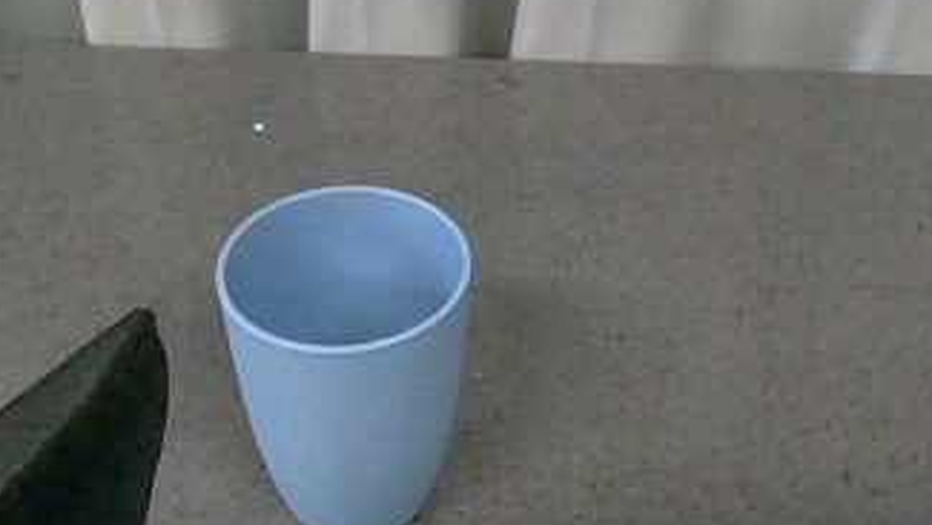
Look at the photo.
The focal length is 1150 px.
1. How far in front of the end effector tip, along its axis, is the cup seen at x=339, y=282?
241 millimeters
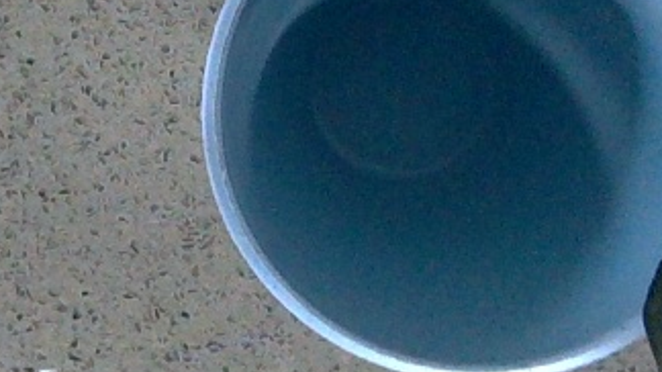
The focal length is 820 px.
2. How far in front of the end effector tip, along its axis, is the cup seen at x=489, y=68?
111 millimeters
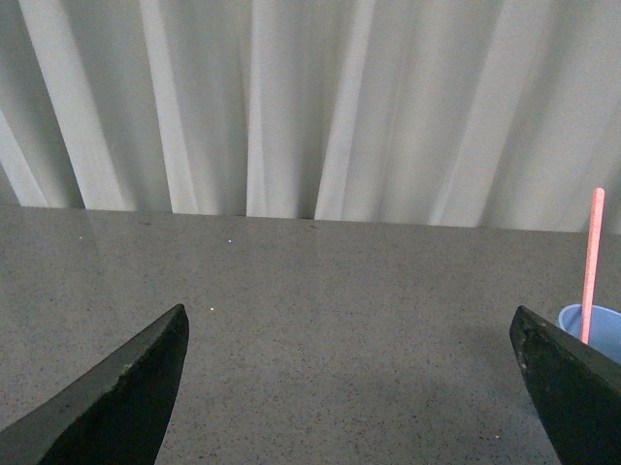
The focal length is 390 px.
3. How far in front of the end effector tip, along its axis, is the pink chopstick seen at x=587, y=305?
167 millimeters
